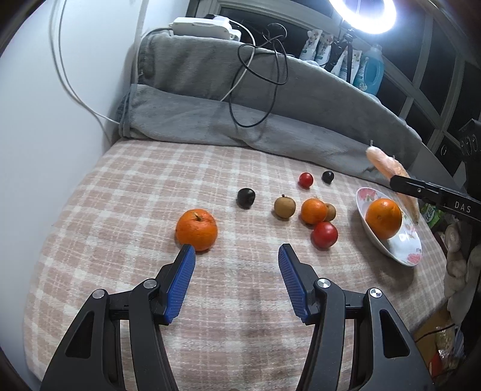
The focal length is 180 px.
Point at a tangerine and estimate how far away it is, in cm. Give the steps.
Position in the image: (196, 228)
Edges: (178, 220), (216, 237)
Size in the image = √((216 - 178)² + (237 - 220)²) = 42 px
Real size ≈ 3.9 cm
Depth = focal length · real size / size in the image = 180 · 3.9 / 42 = 16.7 cm
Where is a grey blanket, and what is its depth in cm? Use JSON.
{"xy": [321, 121], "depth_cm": 35.7}
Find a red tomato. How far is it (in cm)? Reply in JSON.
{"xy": [324, 234], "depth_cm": 19.9}
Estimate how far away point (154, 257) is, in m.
0.156
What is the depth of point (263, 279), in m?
0.165
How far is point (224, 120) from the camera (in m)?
0.318
